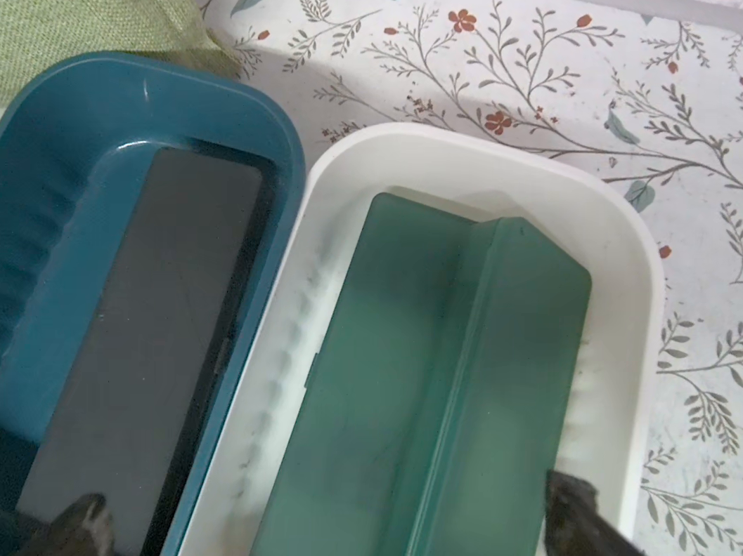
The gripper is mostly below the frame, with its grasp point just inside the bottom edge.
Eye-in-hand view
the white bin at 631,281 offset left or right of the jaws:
Right by 13.6 cm
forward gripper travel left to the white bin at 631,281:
12.6 cm
